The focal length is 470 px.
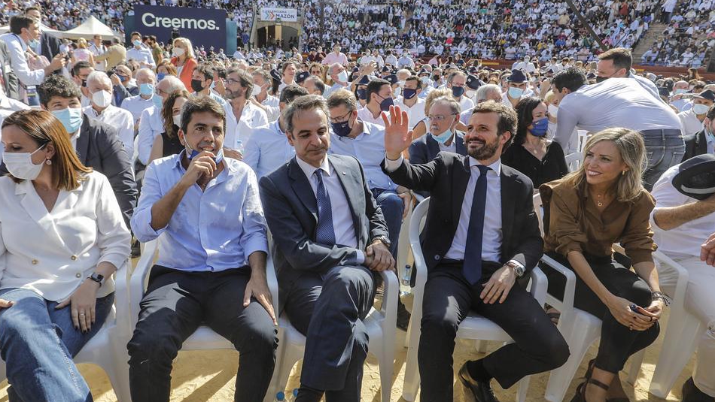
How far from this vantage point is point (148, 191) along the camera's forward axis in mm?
2547

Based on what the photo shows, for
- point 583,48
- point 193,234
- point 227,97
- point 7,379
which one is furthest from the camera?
point 583,48

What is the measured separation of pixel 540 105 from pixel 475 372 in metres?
2.15

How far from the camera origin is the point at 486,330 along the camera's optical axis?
101 inches

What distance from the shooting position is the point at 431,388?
2389 millimetres

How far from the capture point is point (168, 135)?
3.92 metres

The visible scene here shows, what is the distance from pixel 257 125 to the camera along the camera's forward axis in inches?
206

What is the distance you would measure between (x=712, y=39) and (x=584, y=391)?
69.2 ft

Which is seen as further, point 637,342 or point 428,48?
point 428,48

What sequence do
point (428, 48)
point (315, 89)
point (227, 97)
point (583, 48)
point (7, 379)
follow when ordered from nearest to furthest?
1. point (7, 379)
2. point (227, 97)
3. point (315, 89)
4. point (583, 48)
5. point (428, 48)

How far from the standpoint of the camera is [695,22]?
20483 millimetres

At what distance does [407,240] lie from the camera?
12.6 feet

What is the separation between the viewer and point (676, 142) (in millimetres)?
4290

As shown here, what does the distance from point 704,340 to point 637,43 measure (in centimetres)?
2308

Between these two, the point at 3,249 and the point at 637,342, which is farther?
the point at 637,342

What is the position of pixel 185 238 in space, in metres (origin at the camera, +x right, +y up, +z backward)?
(-0.95, -0.21, -2.54)

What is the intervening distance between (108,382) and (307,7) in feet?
104

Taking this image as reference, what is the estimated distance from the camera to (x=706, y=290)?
9.38ft

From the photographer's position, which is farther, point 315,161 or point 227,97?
point 227,97

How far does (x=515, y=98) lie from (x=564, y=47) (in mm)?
17500

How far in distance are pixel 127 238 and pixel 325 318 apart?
45.7 inches

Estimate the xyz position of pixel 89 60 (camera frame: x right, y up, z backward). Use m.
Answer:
(-4.98, 2.62, -8.39)

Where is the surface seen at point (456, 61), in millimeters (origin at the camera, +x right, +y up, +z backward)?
(4439, 6307, -21515)
